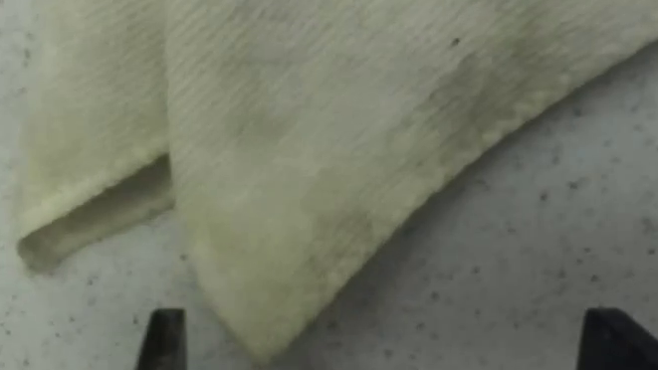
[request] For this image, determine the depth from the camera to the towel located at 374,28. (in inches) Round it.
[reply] 6 inches
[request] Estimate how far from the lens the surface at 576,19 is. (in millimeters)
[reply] 149 millimeters
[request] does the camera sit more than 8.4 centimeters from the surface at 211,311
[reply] yep
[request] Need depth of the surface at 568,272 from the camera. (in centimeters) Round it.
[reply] 19 centimeters
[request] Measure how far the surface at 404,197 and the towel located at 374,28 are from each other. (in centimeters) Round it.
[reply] 4 centimeters
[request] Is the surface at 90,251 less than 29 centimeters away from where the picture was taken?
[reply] yep
